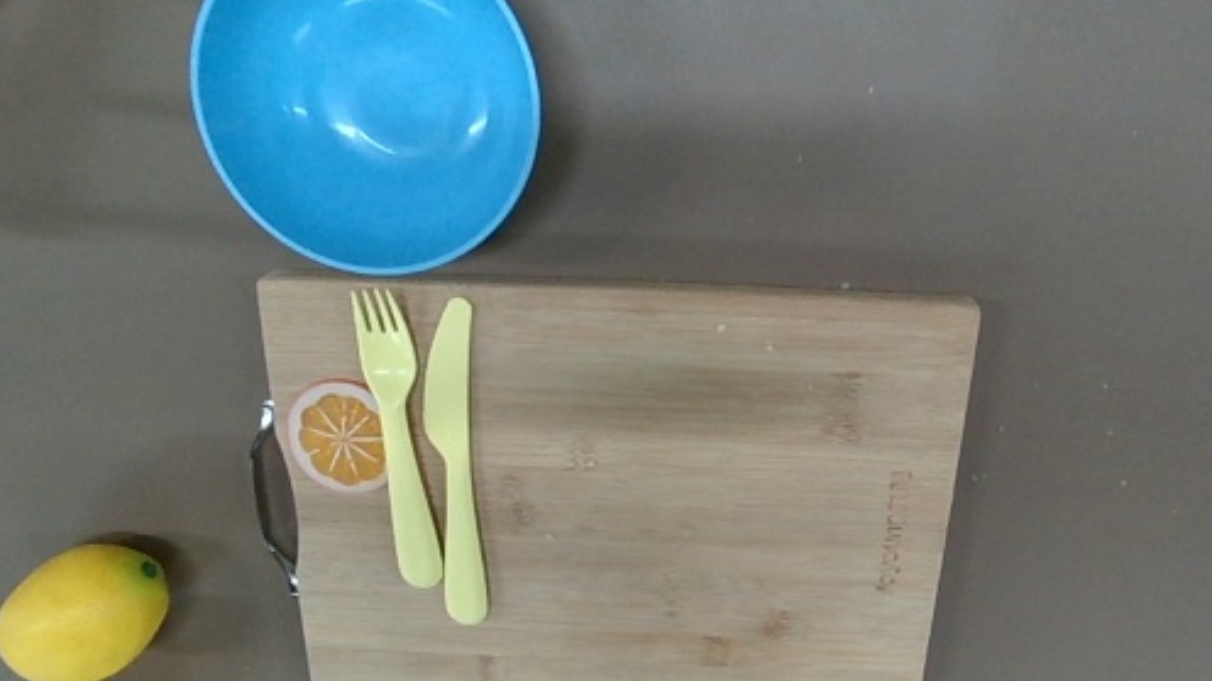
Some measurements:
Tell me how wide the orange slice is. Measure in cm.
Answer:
4.6
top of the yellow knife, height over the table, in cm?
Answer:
2.1
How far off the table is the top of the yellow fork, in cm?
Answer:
2.2
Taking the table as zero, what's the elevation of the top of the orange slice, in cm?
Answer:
1.9
